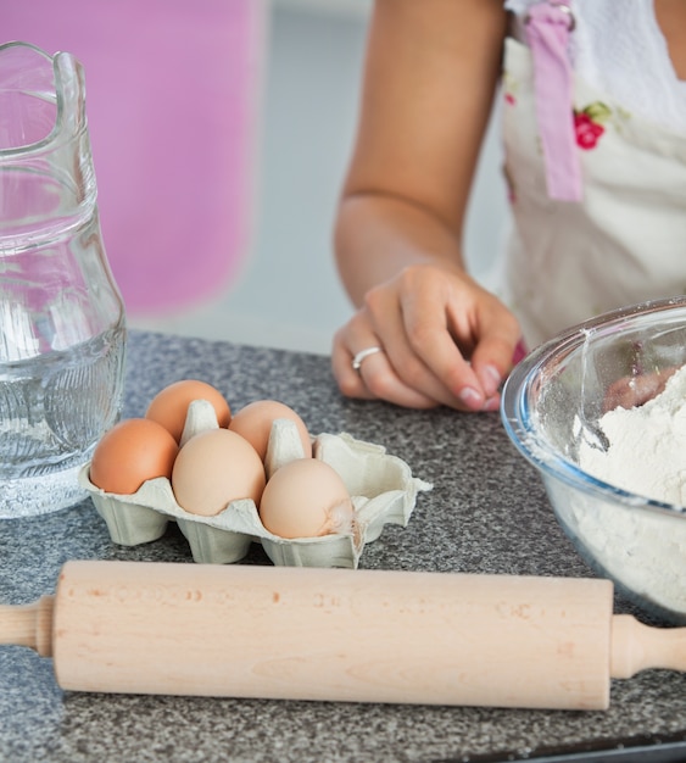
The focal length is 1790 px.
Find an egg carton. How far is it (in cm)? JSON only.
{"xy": [243, 519], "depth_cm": 85.8}
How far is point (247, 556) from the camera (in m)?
0.89
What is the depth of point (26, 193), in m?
0.93
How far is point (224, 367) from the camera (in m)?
1.11
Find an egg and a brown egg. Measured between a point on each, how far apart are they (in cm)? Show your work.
Egg: at (306, 501), depth ~ 85.1 cm
Brown egg: at (216, 472), depth ~ 86.8 cm
Difference in the image plane ~ 4.6 cm
Depth difference = 86.8 - 85.1 = 1.7 cm
Total distance = sqrt(difference in the image plane**2 + depth difference**2) = sqrt(4.6**2 + 1.7**2) = 4.9 cm
